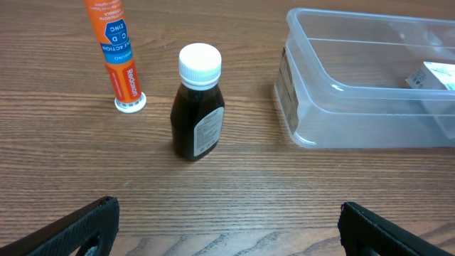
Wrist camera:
Operator: the white cap at pixel (200, 66) broader than 0.01 metres
Robot: Yes
Operator: Next: the orange tube at pixel (117, 50) or the white cap at pixel (200, 66), which is closer to the camera?
Robot: The white cap, I think.
Operator: Estimate, in the real 3D scene, the distance from the white carton at pixel (434, 75) to the white cap at pixel (200, 66).
Robot: About 0.32 metres.
